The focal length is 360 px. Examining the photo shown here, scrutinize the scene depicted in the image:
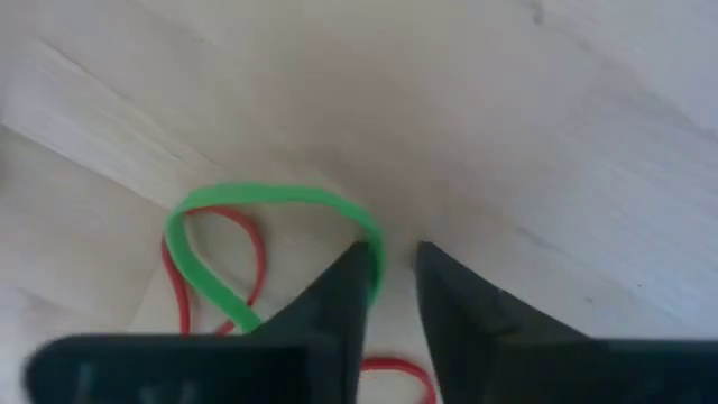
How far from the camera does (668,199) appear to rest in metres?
0.082

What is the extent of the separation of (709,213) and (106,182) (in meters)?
0.138

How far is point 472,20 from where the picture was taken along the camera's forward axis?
0.070 m

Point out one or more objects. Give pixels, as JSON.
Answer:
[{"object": "green rubber band", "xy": [241, 242]}]

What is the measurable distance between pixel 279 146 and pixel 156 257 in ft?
0.137

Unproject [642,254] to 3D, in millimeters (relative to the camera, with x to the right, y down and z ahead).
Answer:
(67, 12, 85)

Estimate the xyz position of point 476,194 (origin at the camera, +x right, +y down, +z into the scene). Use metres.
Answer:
(0.027, -0.002, 0.082)

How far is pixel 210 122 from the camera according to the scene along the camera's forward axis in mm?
77

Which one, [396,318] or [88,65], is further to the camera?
[396,318]

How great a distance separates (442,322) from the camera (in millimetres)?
82

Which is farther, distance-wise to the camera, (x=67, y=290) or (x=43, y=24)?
(x=67, y=290)

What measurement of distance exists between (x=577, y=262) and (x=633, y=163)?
2.5 cm

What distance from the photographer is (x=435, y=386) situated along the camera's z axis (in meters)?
0.101

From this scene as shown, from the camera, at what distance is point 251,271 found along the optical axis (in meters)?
0.089

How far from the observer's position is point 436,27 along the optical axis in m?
0.070

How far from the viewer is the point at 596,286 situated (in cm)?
8.8

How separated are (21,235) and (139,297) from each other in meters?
0.030
